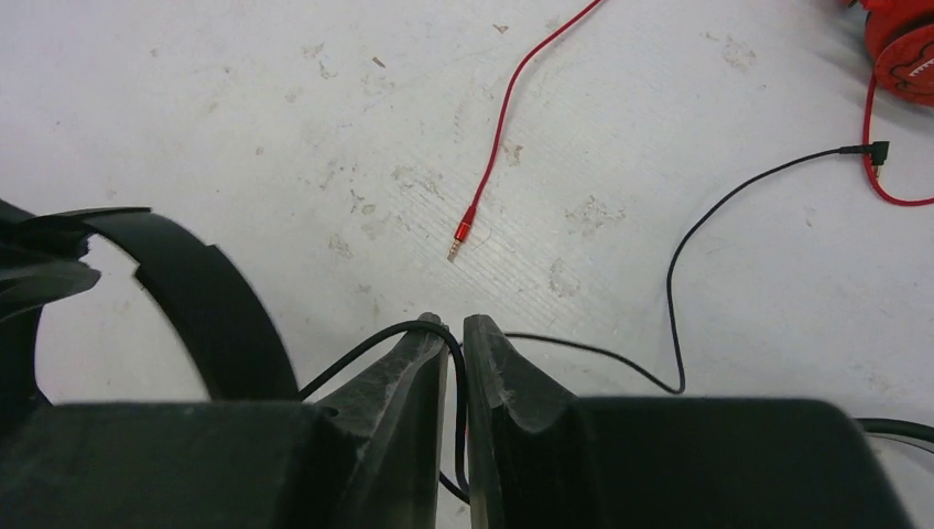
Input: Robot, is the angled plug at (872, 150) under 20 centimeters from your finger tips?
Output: no
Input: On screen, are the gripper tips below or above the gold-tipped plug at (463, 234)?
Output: below
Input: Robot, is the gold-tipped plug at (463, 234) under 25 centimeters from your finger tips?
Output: yes
